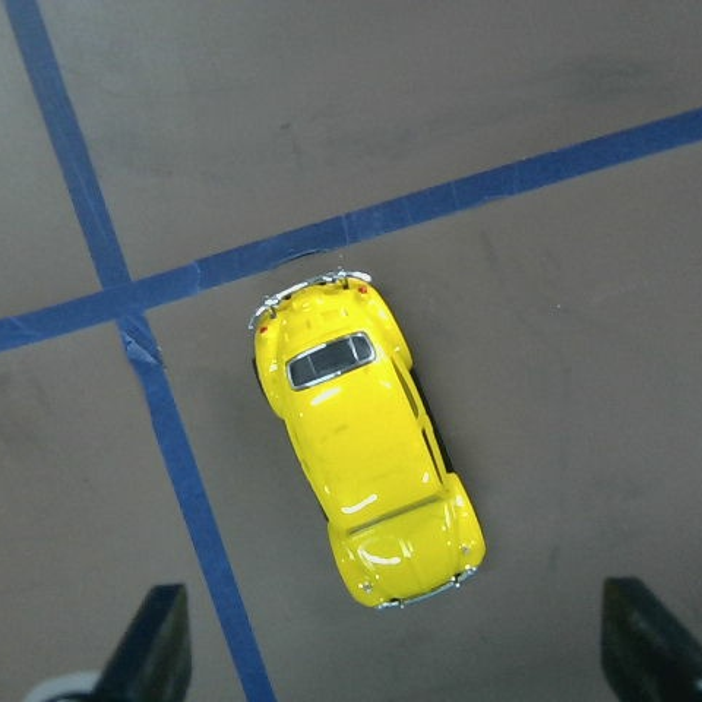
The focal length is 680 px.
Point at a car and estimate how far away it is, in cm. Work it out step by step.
Position in the image: (332, 359)
Edge pixels: (298, 282), (431, 595)
Size in the image = √((431 − 298)² + (595 − 282)²) = 340 px
Actual size ≈ 10.9 cm
Distance = focal length × actual size ÷ size in the image = 680 × 10.9 ÷ 340 = 21.8 cm
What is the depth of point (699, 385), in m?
0.23
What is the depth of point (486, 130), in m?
0.22
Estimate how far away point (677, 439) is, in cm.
23.3
